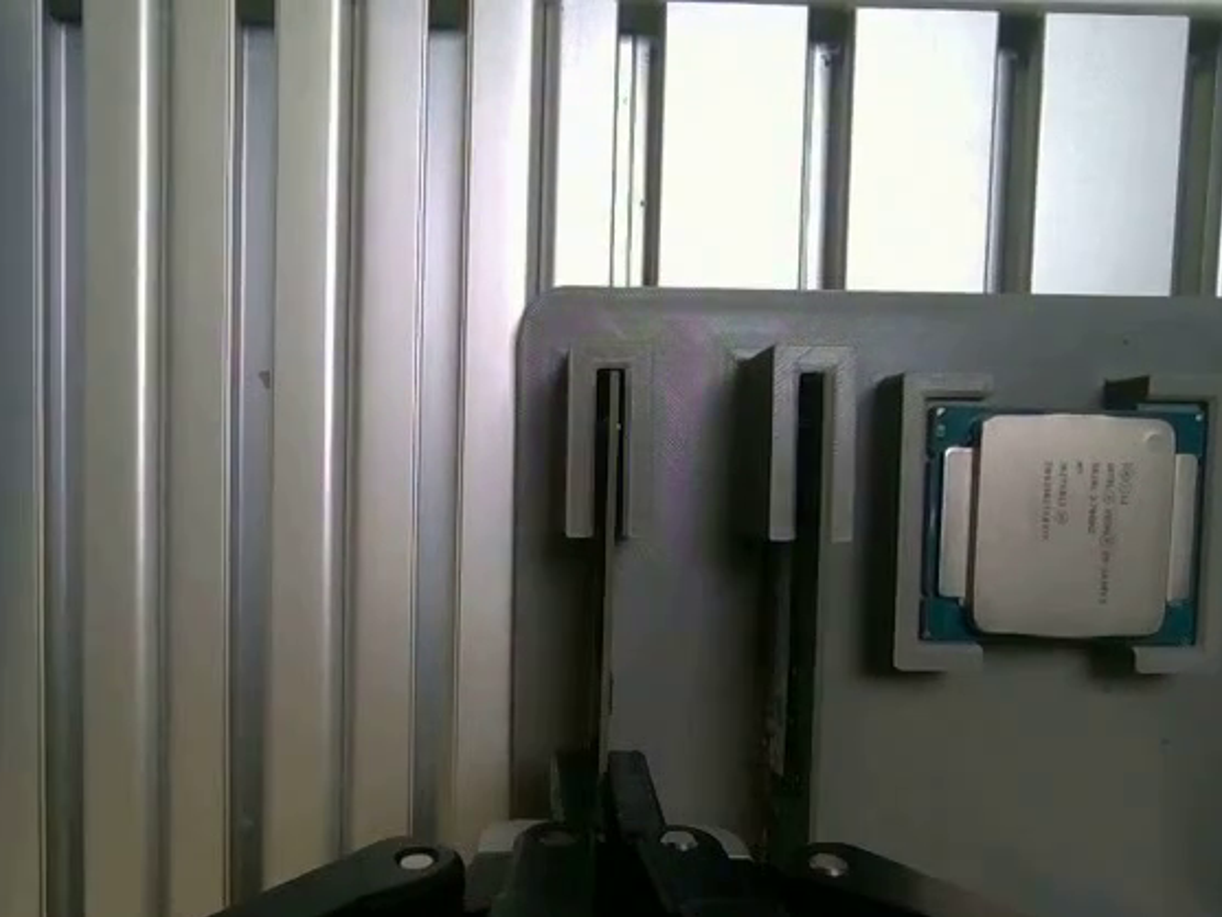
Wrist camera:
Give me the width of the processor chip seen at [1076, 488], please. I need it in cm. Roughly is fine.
~4 cm
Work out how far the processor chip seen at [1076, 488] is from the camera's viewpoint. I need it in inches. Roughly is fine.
~6 in
